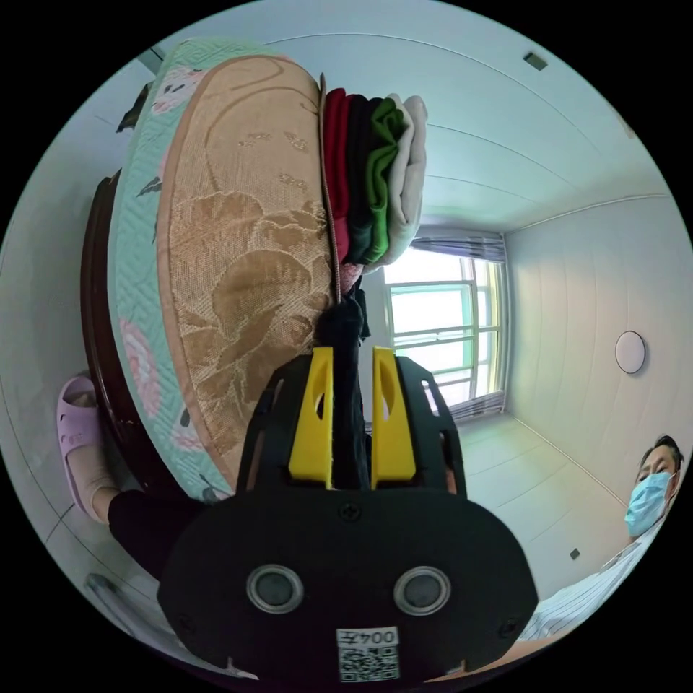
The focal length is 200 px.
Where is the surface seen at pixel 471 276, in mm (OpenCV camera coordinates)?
(1999, -1273, 2876)

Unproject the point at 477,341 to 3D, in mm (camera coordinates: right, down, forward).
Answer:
(2232, -208, 3154)

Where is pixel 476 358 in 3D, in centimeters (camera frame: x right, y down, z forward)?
(226.6, 8.3, 325.1)

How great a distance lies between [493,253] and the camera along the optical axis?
2.599m

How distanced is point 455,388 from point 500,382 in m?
0.982

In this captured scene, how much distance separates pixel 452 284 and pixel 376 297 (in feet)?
4.128

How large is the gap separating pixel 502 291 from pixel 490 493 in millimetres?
3108

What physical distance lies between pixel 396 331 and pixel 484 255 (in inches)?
76.38

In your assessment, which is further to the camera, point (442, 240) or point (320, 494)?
point (442, 240)

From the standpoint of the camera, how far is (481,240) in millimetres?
2546

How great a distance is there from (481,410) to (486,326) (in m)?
1.619

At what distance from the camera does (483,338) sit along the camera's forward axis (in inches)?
126.39

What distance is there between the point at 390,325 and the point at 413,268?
940 millimetres

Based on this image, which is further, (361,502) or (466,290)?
(466,290)

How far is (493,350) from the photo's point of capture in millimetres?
3246

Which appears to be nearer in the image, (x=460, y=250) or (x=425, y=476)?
(x=425, y=476)

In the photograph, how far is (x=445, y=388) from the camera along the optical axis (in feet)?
11.122

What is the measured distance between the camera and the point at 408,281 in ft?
9.478

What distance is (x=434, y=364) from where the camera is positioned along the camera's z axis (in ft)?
10.843

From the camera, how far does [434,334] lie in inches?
123.48

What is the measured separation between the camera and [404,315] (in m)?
3.042
